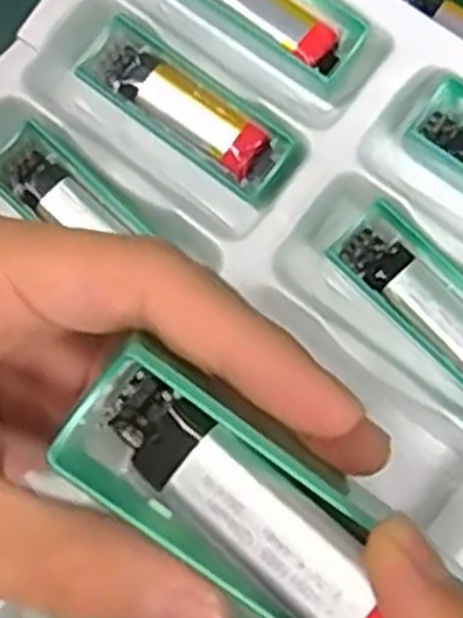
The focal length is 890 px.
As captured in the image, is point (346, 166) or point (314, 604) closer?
point (314, 604)

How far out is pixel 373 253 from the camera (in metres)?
0.311

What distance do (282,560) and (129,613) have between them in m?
0.030

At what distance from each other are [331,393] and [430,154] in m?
0.167

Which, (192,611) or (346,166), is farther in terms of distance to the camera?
(346,166)

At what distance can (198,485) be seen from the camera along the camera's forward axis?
0.158 metres

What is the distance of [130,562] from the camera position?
0.161m

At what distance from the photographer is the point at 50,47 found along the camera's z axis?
0.315m

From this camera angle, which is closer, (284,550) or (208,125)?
(284,550)

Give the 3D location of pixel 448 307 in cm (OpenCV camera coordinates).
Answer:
(7.3, -0.1, 30.1)

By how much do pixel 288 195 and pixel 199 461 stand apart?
0.160 meters

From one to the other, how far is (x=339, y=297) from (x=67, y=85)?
0.128m

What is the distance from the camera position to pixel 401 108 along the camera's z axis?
320 millimetres

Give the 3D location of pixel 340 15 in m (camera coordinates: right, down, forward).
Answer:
(0.039, -0.104, 0.307)

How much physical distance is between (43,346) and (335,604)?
7.8 centimetres

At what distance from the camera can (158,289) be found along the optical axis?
16.1cm

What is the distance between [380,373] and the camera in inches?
11.78

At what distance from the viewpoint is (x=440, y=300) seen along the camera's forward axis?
302 millimetres

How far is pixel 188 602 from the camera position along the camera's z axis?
16.2 centimetres

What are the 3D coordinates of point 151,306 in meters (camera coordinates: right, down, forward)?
(-0.015, -0.001, 0.160)

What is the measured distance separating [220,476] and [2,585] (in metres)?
0.043
